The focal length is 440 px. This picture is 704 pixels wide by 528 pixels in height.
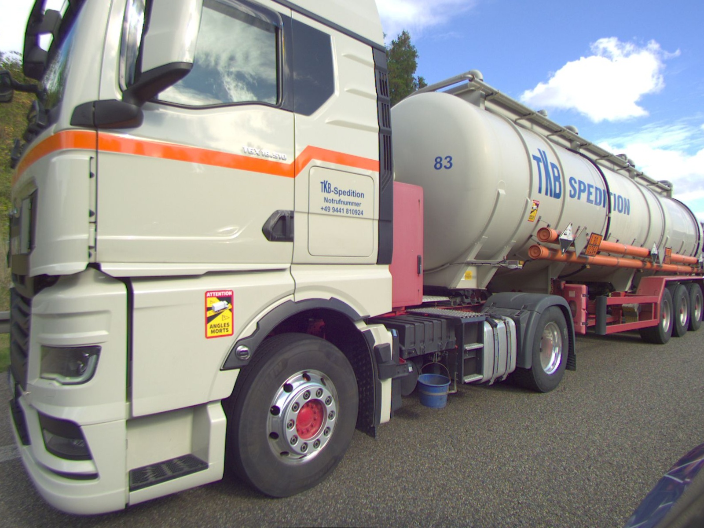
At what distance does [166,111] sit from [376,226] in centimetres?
161

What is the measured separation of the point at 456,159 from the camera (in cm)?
472

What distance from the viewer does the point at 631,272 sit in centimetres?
856

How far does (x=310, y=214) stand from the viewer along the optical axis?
9.21 feet

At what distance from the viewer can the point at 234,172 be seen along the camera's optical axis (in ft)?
8.00

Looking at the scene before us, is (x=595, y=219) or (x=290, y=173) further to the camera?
(x=595, y=219)

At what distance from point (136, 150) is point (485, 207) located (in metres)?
3.63

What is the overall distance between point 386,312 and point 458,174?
5.30 ft

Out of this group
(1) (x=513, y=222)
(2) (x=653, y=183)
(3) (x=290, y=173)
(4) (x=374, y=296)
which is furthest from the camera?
(2) (x=653, y=183)

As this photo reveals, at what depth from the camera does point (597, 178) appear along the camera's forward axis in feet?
21.9

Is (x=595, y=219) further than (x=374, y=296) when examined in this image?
Yes

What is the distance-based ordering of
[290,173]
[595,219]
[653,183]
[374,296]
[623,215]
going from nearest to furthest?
[290,173] < [374,296] < [595,219] < [623,215] < [653,183]

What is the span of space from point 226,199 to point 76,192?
2.42ft

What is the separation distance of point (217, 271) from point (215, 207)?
342 mm

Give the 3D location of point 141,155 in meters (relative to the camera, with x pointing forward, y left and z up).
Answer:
(2.12, 1.05, 0.52)

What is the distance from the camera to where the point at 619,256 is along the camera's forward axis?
705cm

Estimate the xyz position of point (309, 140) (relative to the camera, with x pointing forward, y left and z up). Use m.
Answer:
(2.79, 0.28, 0.77)

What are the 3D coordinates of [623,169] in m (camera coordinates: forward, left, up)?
(9.15, -5.47, 1.84)

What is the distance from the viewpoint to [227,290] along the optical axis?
240 centimetres

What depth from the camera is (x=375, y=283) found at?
3.22m

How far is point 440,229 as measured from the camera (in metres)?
4.90

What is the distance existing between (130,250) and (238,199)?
645 millimetres

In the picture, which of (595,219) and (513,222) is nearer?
(513,222)
